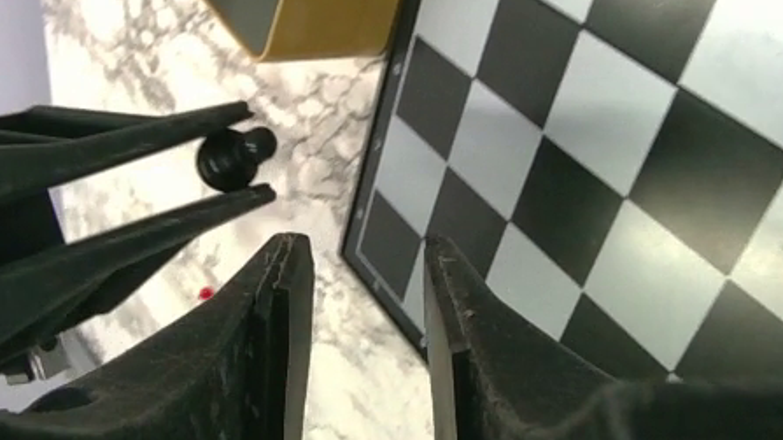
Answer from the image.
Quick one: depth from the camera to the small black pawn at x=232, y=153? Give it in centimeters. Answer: The camera is 17.5 cm from the small black pawn at x=232, y=153.
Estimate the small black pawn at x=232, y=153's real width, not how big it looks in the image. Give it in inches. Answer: I'd put it at 0.7 in.
